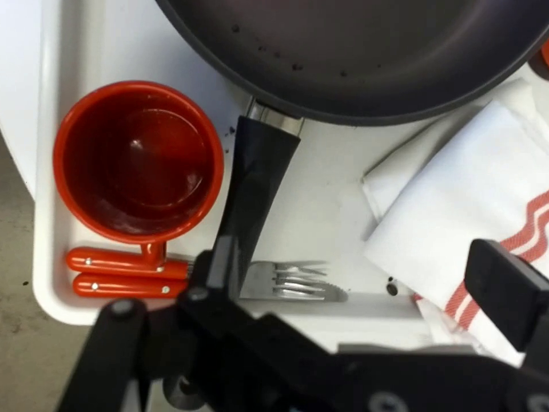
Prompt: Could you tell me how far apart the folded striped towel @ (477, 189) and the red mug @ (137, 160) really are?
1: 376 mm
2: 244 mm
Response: 2

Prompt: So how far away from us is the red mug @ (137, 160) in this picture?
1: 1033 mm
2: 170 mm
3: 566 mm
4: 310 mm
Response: 4

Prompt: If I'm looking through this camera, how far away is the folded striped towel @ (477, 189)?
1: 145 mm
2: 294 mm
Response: 2

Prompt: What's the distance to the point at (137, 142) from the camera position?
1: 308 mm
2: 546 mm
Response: 1

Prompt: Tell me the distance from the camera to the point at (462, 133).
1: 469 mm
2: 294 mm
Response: 2

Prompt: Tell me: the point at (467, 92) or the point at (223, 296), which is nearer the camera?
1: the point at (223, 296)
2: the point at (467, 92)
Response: 1

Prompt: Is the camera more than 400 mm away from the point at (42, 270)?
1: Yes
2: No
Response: 2

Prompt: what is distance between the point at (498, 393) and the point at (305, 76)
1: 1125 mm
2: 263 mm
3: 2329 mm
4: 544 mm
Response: 2

